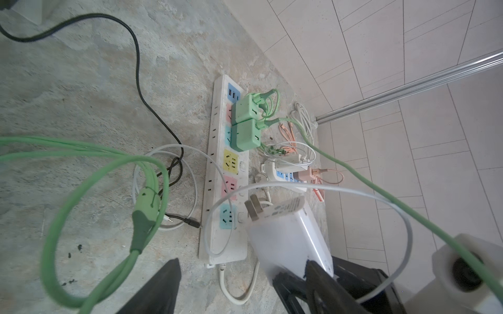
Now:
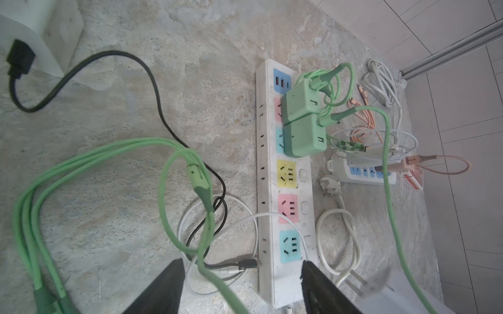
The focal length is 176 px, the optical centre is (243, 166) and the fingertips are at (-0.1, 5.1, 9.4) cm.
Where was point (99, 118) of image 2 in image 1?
[69, 72]
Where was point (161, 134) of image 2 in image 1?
[127, 104]
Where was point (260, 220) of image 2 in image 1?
[206, 195]
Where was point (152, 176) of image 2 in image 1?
[113, 136]
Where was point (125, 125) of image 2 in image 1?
[94, 86]
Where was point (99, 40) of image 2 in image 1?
[80, 7]
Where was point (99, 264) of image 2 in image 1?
[46, 202]
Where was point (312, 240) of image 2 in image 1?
[244, 216]
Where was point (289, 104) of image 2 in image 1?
[237, 109]
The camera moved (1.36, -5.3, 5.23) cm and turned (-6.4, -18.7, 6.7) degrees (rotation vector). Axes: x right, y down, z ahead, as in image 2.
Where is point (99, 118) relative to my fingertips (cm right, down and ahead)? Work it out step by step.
In image 1: (69, 72)
Lens distortion: small
Without the rotation = (69, 72) rotated by (6.4, 18.7, -6.7) degrees = (143, 85)
Disparity in x = 143 - 99 = 44 px
Pixels from centre = 143 - 243 = -100 px
Depth = (focal length · move right - pixels from centre · move ahead) / disparity = (176 · 1.36 - (-100) · 5.23) / 44 = (239.36 - (-523)) / 44 = 762.36 / 44 = 17.3 cm
Right of the camera ≈ -14.1 cm
Down from the camera ≈ -4.5 cm
From the fingertips = (right, down, depth) - fingertips = (-14.1, -4.5, 17.3) - (-0.1, 5.1, 9.4) = (-14.0, -9.6, 7.9) cm
Would the fingertips close on that exact spot? no
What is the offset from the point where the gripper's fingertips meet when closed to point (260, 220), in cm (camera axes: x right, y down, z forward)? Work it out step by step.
In image 1: (206, 195)
Lens distortion: small
Without the rotation = (206, 195) rotated by (6.4, 18.7, -6.7) degrees = (267, 175)
Disparity in y = 175 - 220 = -45 px
Pixels from centre = 175 - 166 = 9 px
Depth = (focal length · move down - pixels from centre · move ahead) / disparity = (176 · (-5.3) - 9 · 5.23) / (-45) = (-932.8 - 47.07) / (-45) = -979.87 / (-45) = 21.8 cm
Right of the camera ≈ 2.2 cm
Down from the camera ≈ 6.3 cm
From the fingertips = (right, down, depth) - fingertips = (2.2, 6.3, 21.8) - (-0.1, 5.1, 9.4) = (2.3, 1.2, 12.4) cm
Would the fingertips close on that exact spot? no
